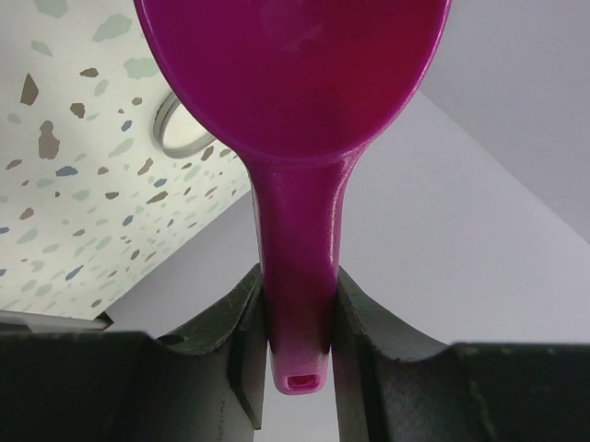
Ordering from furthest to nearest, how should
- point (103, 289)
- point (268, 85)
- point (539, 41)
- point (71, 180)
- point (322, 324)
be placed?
point (539, 41), point (103, 289), point (71, 180), point (322, 324), point (268, 85)

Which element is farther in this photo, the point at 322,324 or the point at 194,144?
the point at 194,144

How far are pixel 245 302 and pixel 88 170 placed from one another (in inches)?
8.53

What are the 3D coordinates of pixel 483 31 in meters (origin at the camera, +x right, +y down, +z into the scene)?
(0.301, -0.324, 0.595)

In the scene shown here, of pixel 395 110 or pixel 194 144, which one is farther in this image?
pixel 194 144

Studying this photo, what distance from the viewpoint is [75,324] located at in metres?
0.454

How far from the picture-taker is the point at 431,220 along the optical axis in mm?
686

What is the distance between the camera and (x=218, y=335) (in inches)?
3.02

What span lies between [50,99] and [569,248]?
860 millimetres

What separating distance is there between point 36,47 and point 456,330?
2.184 feet

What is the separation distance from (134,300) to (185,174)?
28.4 centimetres

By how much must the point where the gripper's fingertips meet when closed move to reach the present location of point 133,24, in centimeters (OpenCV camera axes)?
(-8.9, -12.6, 4.3)

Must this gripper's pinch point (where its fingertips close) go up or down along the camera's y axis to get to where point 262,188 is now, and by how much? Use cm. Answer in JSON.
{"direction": "up", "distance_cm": 2.7}

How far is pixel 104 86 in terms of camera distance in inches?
8.22

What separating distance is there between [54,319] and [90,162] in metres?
0.249

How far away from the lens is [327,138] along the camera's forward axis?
0.083 m

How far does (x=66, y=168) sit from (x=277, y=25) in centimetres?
22.1

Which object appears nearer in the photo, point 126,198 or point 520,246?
point 126,198

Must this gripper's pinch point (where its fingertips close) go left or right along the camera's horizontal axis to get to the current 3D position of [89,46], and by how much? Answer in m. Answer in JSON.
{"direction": "left", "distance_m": 0.107}

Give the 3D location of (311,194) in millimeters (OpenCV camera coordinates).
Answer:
(2, -8, 91)

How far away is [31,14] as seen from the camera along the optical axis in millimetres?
152

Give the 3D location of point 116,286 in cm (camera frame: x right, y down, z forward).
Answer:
(-24.1, 7.8, 46.8)

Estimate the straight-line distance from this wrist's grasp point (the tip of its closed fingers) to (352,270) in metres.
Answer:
0.493

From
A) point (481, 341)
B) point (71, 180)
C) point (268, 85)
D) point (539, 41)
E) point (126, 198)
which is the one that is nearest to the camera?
point (268, 85)

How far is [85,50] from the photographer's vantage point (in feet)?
0.598

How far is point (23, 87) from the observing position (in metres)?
0.173

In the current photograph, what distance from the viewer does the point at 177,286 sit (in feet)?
1.879
